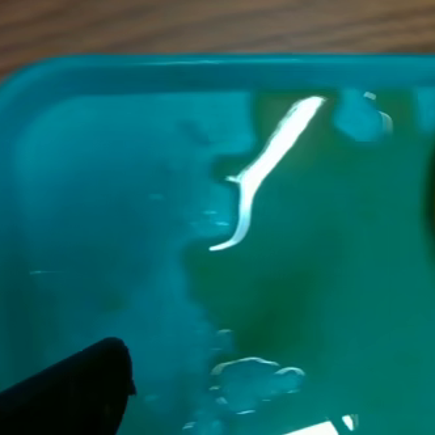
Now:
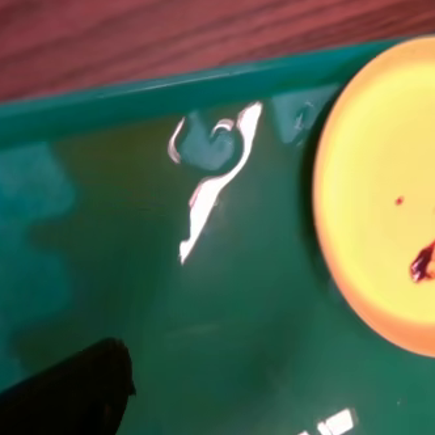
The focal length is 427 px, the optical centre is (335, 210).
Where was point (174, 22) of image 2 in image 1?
[351, 12]
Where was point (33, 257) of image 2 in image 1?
[211, 186]
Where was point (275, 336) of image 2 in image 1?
[385, 298]
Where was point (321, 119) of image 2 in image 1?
out of view
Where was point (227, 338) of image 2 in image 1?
[346, 291]
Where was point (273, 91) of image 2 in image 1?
[419, 84]
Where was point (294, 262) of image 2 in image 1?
[411, 237]
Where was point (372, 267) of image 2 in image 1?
out of view
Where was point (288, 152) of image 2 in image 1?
[423, 141]
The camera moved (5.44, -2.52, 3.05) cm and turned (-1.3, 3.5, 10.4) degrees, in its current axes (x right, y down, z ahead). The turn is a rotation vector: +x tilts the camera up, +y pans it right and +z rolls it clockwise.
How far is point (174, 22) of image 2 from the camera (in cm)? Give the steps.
In image 1: (351, 12)
Lens distortion: small
With the camera's turn undone = (351, 12) rotated by (1.3, -3.5, -10.4) degrees = (288, 2)
Disparity in x = 288 - 174 = 114 px
Pixels from centre = 288 - 335 = -47 px
Depth = (focal length · move right - pixels from centre · move ahead) / disparity = (427 · 5.44 - (-47) · 3.05) / 114 = (2322.88 - (-143.35)) / 114 = 2466.23 / 114 = 21.6 cm
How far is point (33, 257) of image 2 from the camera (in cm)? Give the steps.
In image 1: (211, 186)
Lens distortion: small
With the camera's turn undone = (211, 186) rotated by (1.3, -3.5, -10.4) degrees = (179, 201)
Disparity in x = 179 - 33 = 146 px
Pixels from centre = 179 - 335 = -156 px
Depth = (focal length · move right - pixels from centre · move ahead) / disparity = (427 · 5.44 - (-156) · 3.05) / 146 = (2322.88 - (-475.8)) / 146 = 2798.68 / 146 = 19.2 cm
